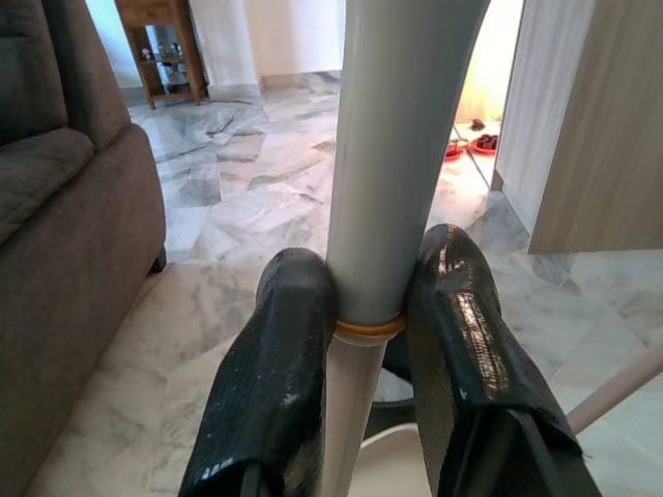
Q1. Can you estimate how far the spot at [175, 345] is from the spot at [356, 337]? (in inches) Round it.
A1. About 44 inches.

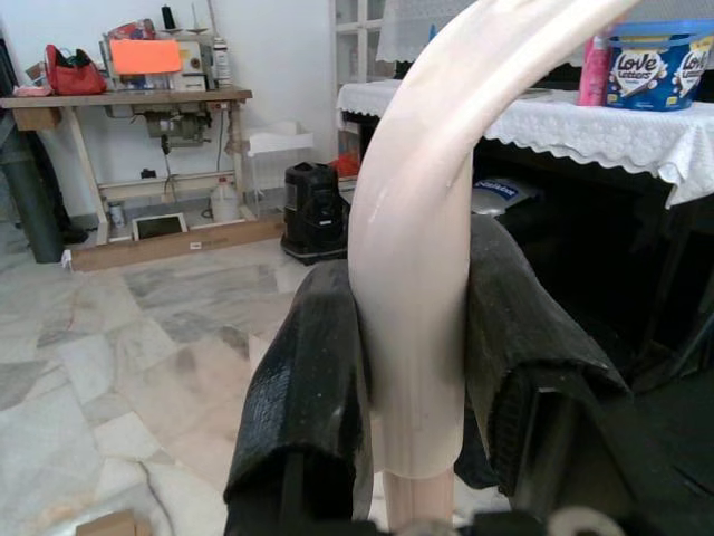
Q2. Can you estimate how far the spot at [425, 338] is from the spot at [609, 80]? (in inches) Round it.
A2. About 49 inches.

